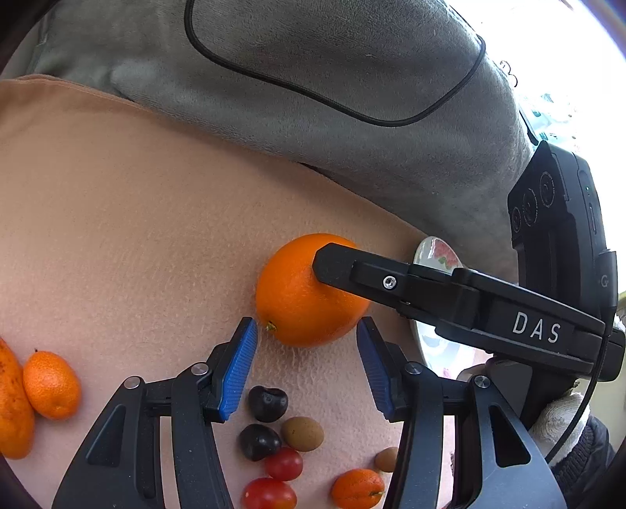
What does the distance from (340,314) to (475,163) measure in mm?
191

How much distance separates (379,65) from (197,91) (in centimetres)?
14.6

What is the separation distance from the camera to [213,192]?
0.557 feet

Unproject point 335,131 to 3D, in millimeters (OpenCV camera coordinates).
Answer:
(23, -110, 185)

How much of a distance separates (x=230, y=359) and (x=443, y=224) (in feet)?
0.998

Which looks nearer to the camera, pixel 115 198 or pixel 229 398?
pixel 229 398

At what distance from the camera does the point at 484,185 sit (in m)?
0.198

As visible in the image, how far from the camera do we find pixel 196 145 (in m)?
0.171

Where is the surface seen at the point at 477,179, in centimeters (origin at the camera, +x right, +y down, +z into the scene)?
(17.1, -8.2, 19.0)

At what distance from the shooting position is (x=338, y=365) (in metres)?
0.188

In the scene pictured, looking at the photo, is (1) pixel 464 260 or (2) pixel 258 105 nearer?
(2) pixel 258 105

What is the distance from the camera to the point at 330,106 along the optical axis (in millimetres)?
161

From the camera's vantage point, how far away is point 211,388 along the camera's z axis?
0.225ft

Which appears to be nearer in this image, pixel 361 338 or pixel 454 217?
pixel 361 338

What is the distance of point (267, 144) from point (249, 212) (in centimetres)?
6.8

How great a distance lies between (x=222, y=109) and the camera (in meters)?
0.168

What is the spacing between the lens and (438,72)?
0.388ft

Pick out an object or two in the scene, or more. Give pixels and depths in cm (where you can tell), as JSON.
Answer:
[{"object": "orange", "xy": [297, 297], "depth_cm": 12.9}, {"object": "kumquat", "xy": [358, 487]}, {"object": "mandarin", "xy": [51, 383]}, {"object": "brown longan", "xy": [302, 432], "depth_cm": 13.6}]
